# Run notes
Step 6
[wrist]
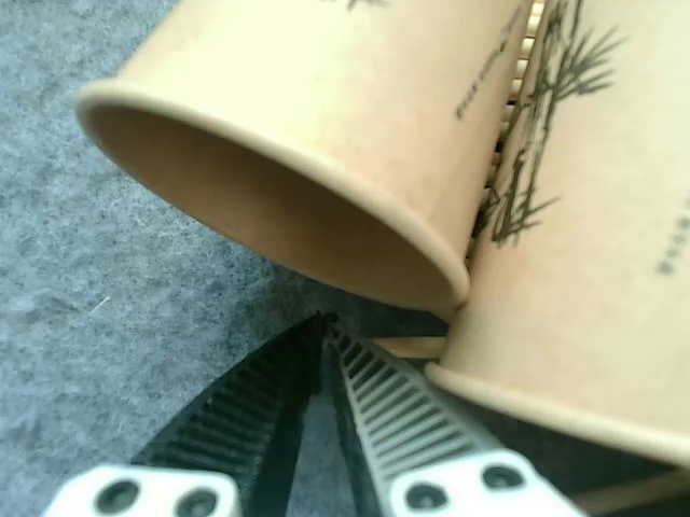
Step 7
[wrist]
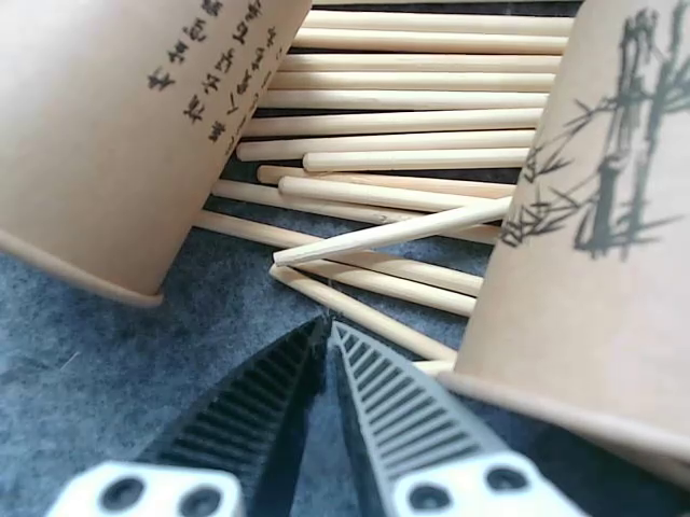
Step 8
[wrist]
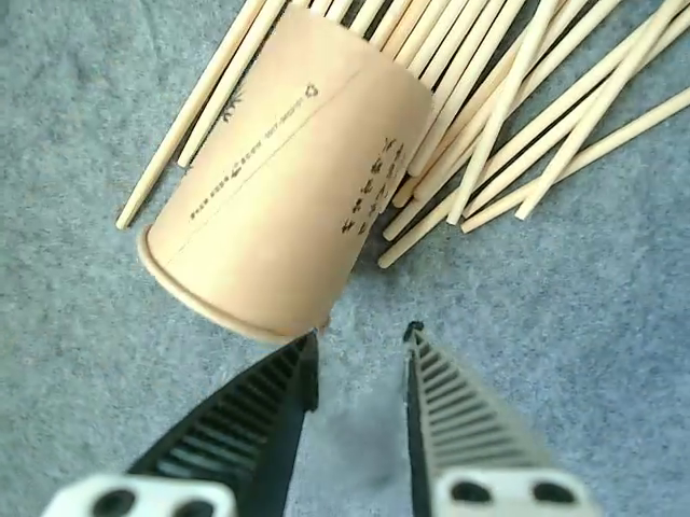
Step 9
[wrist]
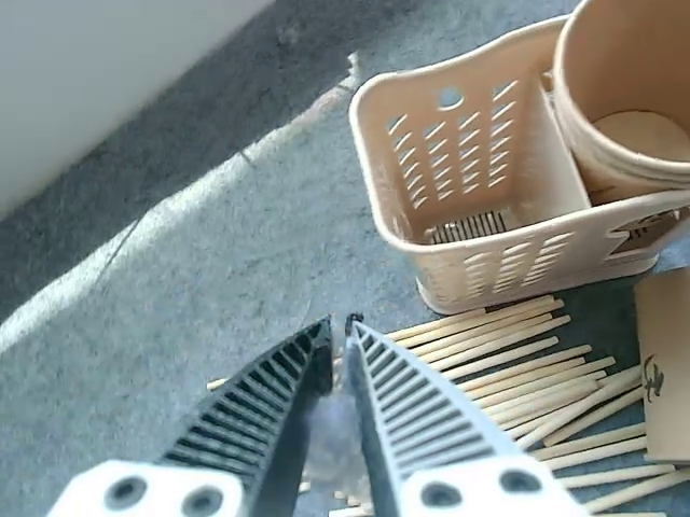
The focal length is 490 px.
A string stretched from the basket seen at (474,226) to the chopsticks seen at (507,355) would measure 8 centimetres.
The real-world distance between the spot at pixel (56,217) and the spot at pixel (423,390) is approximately 41 centimetres.
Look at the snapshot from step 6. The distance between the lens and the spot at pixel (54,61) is 15 centimetres.
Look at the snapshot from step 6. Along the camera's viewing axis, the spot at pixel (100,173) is 14 centimetres out.
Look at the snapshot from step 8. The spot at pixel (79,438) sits 27 centimetres from the camera.
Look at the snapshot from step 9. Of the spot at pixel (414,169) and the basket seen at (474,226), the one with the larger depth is the basket seen at (474,226).
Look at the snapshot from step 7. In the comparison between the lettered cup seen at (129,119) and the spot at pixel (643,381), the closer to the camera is the spot at pixel (643,381).
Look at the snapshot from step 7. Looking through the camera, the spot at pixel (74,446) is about 14 centimetres away.
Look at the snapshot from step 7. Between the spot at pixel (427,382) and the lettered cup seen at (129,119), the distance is 8 centimetres.
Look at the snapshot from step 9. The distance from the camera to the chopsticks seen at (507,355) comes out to 29 centimetres.
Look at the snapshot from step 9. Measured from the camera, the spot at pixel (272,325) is 34 centimetres away.
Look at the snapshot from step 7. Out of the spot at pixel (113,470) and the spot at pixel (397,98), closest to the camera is the spot at pixel (113,470).
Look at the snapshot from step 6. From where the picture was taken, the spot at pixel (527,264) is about 7 centimetres away.
